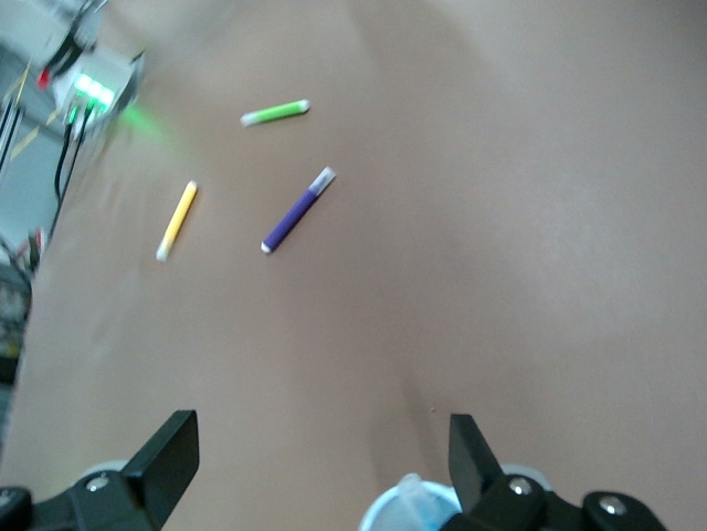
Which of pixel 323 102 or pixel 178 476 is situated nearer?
pixel 178 476

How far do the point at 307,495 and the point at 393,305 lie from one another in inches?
7.75

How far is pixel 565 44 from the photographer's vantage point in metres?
0.431

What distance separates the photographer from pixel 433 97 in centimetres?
50.0

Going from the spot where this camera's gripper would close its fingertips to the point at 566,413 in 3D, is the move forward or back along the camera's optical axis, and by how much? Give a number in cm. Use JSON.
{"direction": "forward", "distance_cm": 15.2}

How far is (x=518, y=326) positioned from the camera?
1.168 ft

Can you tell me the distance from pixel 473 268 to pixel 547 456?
16.5 centimetres

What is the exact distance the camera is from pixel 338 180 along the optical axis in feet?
1.747

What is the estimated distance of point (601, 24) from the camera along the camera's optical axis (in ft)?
1.371

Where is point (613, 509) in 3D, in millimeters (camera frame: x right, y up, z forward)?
(57, -53, 93)

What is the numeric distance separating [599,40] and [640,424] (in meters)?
0.354

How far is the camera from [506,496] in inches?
3.96

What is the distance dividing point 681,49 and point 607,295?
0.232 meters

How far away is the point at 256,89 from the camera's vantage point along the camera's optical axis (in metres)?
0.716

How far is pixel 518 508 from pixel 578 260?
29.9 centimetres

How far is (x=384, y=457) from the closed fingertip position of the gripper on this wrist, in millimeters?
240

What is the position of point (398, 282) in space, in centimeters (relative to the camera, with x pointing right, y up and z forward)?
(4.3, -1.6, 43.4)

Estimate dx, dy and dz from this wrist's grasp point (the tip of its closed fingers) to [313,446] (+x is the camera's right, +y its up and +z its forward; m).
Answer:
(-0.031, -0.115, 0.253)

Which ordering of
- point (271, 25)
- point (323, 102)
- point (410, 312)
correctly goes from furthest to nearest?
point (271, 25), point (323, 102), point (410, 312)

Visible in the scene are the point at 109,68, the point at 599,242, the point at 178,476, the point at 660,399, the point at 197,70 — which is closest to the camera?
the point at 178,476

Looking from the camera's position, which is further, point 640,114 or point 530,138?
point 530,138

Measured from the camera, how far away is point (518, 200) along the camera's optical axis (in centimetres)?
39.7

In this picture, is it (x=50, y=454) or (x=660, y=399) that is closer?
(x=660, y=399)

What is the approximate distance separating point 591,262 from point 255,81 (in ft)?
2.016

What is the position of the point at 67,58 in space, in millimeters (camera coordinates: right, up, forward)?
(-668, 484, 982)

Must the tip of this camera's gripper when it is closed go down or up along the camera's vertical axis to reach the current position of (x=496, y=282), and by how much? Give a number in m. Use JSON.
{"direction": "up", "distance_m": 0.046}

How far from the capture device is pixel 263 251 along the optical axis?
55.9 centimetres
